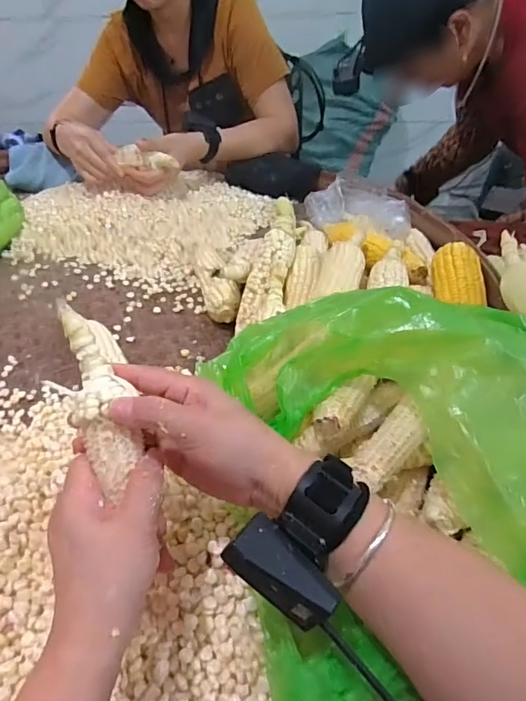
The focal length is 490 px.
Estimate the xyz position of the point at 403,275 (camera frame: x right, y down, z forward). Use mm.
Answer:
(178, -95, 619)

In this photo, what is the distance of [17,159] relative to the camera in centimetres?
108.1

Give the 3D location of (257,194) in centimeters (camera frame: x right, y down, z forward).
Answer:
(-1.1, -31.4, 98.8)

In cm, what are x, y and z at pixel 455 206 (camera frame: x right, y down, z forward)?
(97.7, -73.1, 248.4)

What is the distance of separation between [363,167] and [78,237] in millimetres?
1553

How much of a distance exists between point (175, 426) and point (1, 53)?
98.41 inches

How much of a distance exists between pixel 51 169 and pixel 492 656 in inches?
45.45

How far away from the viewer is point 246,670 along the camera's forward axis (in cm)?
34.6

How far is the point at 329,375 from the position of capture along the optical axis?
0.420 meters

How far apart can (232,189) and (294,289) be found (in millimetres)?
435

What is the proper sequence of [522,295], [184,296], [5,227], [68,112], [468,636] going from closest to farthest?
1. [468,636]
2. [522,295]
3. [184,296]
4. [5,227]
5. [68,112]

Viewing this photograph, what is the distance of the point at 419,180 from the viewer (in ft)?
4.118

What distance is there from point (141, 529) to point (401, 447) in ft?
0.665

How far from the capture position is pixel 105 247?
829 mm

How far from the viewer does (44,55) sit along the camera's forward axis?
6.946 ft

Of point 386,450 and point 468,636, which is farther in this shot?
point 386,450

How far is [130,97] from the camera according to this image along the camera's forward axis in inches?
47.24

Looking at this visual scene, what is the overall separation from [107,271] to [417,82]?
2.060 ft

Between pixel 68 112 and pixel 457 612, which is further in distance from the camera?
pixel 68 112

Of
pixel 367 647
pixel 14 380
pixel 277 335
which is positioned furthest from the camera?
pixel 14 380

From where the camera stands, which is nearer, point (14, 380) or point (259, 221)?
point (14, 380)

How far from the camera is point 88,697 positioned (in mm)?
253

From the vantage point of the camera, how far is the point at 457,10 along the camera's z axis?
75.2cm
